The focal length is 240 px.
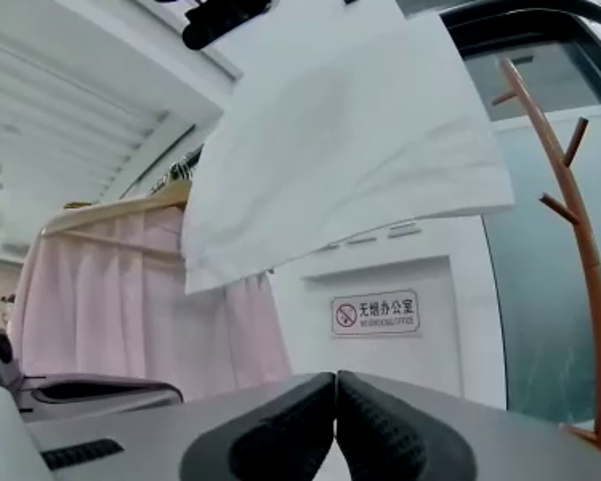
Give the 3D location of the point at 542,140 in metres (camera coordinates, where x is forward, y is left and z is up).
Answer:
(0.316, -0.459, 0.205)

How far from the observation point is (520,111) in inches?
29.45

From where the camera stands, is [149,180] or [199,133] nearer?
[199,133]

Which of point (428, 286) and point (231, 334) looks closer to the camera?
point (231, 334)

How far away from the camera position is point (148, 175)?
1974mm

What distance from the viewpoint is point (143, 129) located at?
1.785 m

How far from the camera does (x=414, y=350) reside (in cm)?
51.7

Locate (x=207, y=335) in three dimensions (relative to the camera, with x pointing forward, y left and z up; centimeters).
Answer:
(42.6, 17.6, -17.4)

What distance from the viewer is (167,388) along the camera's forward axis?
12.0 cm

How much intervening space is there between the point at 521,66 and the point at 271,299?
1589 mm

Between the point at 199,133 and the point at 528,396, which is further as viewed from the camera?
the point at 199,133

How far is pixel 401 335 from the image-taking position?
54.5cm

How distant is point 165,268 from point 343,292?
0.454m

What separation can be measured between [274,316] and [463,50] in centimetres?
161.0

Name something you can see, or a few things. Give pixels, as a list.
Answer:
- white cloth (345,145)

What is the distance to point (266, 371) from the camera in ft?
1.577

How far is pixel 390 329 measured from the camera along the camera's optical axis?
0.567 meters

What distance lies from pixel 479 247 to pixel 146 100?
213.2cm
